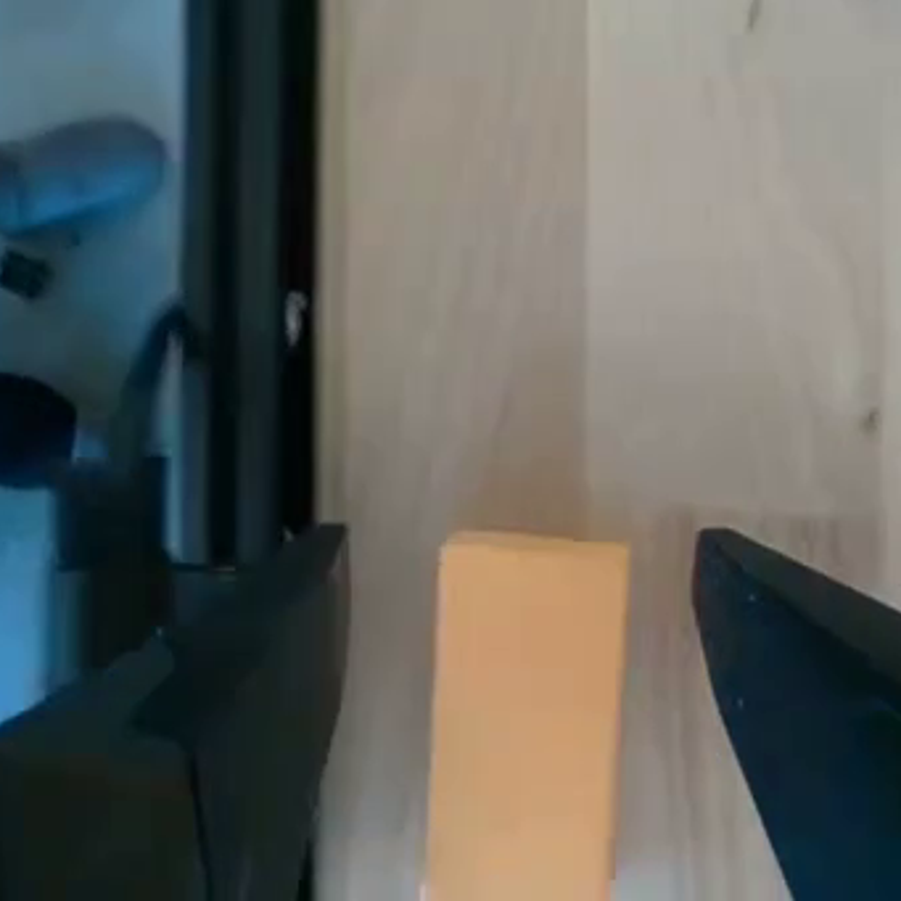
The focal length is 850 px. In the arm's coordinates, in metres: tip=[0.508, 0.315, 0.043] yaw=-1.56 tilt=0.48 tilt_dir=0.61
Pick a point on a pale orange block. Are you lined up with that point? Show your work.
Pale orange block: pixel (532, 595)
Where the gripper would land: (561, 549)
Error right in the picture ≈ -0.005 m
Error up in the picture ≈ -0.008 m
Picture right, in the arm's axes = (cos(yaw), sin(yaw)) = (cos(-1.56), sin(-1.56)) = (0.011, -1.000)
Picture up, in the arm's axes = (-sin(yaw), cos(yaw)) = (1.000, 0.011)
Move = error right × picture right + error up × picture up = -0.005 × (0.011, -1.000) + (-0.008) × (1.000, 0.011) = (-0.008, 0.005) m
Goal = tip + move = (0.508, 0.315) + (-0.008, 0.005) = (0.500, 0.320) m
Length of the move = √((-0.008)² + 0.005²) = 0.009 m
Lined up (within 0.02 m)? 0.009 < 0.02, so yes
